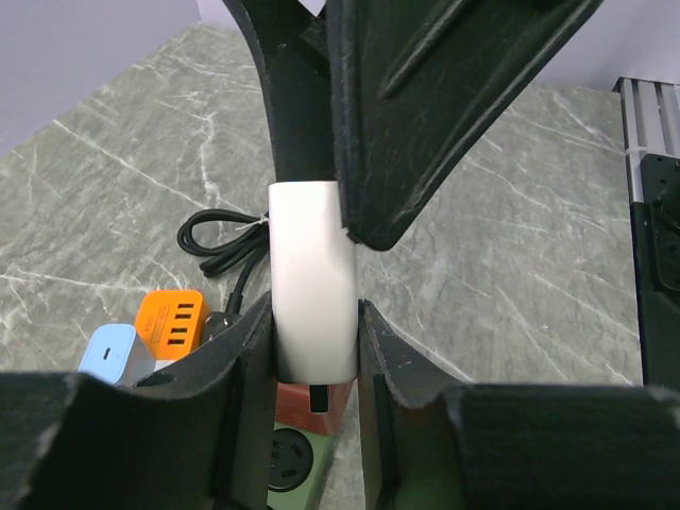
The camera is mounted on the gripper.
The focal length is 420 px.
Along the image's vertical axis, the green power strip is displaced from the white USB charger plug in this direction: down.
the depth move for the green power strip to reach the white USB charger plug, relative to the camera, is closer
